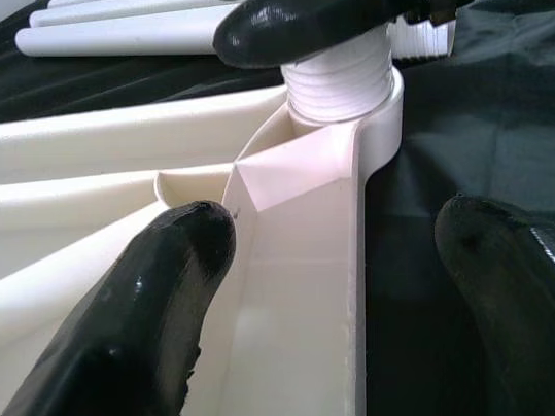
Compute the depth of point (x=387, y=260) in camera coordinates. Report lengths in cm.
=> 18.5 cm
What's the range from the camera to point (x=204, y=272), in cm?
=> 8.6 cm
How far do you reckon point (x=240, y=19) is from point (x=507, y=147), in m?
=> 0.154 m
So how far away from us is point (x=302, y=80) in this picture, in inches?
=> 7.2 in
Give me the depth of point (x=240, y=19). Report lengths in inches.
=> 5.1 in
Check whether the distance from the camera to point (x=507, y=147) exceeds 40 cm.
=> No
